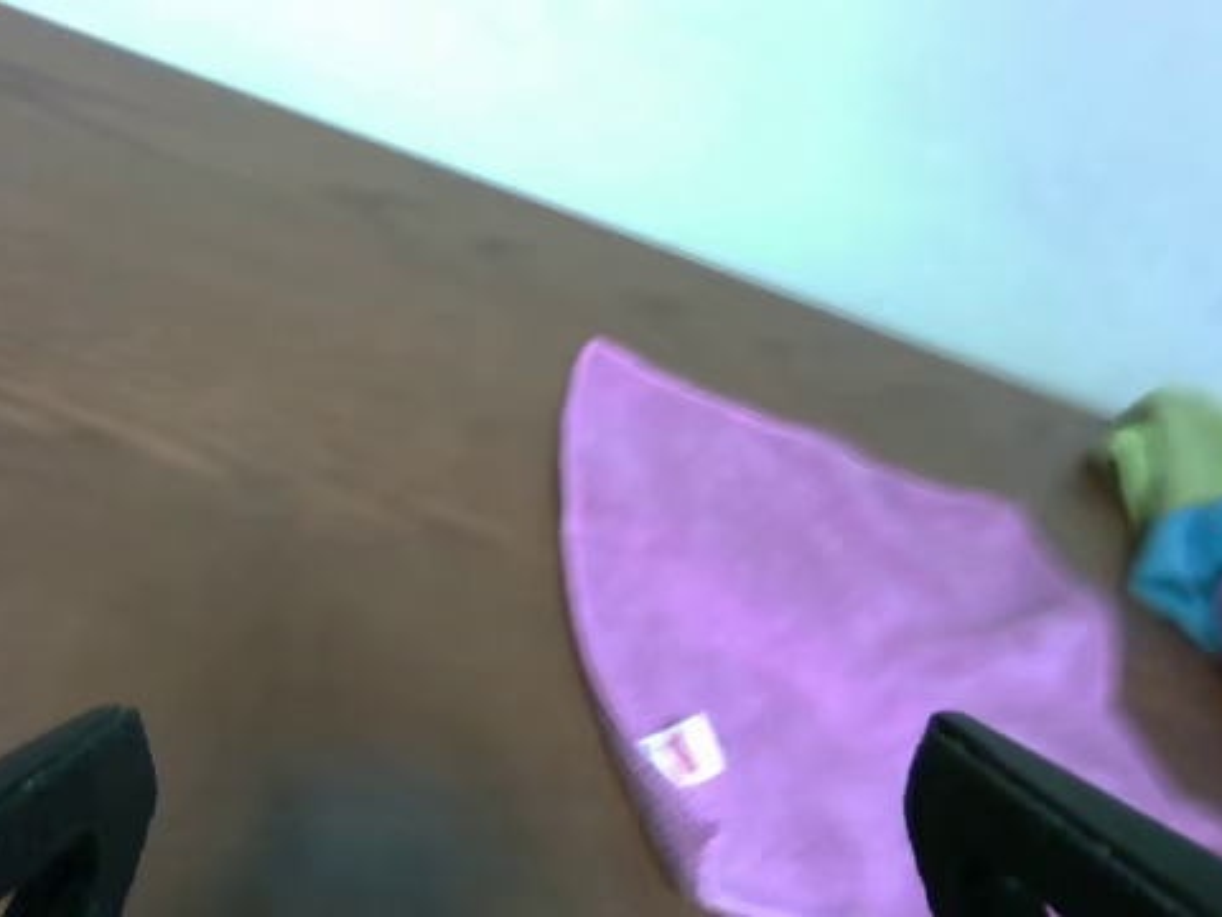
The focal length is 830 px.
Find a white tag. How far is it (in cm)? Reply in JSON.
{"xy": [683, 750], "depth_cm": 29.2}
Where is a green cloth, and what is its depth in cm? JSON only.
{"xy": [1174, 447], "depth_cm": 59.8}
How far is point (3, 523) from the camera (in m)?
0.261
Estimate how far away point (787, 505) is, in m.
0.435
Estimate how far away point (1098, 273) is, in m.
0.661
